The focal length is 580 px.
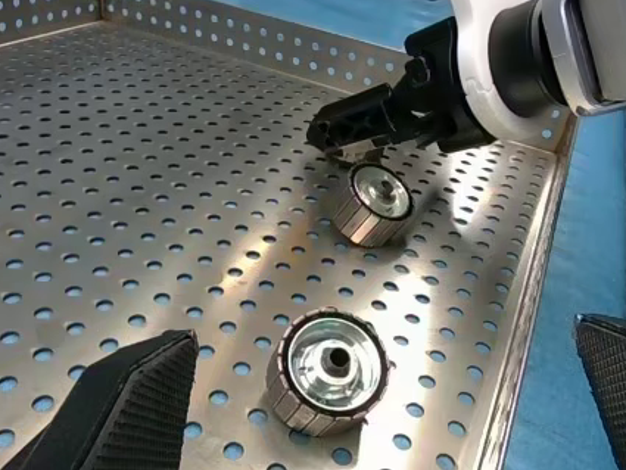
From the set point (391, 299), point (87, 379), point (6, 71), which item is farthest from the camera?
point (6, 71)

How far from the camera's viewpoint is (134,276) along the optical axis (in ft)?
0.796

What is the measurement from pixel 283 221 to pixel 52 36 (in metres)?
0.292

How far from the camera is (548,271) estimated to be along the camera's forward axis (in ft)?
0.904

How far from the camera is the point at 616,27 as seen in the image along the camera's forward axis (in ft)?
0.693

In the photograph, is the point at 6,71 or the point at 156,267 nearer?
the point at 156,267

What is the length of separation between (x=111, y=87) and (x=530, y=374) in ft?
1.045

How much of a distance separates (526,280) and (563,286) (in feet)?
0.057

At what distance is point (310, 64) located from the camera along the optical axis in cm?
44.9

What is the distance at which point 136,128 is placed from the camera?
0.350 m

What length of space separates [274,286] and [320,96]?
0.723ft

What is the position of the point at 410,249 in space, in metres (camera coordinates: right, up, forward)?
(0.047, -0.007, 0.283)

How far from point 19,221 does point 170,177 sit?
78 mm

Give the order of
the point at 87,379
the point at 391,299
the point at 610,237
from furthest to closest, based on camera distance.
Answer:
the point at 610,237 > the point at 391,299 > the point at 87,379

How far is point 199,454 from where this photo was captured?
178mm

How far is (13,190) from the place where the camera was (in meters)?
0.281

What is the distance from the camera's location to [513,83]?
0.249m

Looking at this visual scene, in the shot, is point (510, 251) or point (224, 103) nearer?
point (510, 251)

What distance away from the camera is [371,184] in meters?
0.281

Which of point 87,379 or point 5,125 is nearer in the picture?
point 87,379

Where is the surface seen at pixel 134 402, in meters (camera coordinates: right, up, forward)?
(-0.024, -0.023, 0.079)

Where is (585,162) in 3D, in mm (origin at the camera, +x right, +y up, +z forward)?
(183, 48, 386)

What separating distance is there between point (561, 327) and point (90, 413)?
0.718 ft
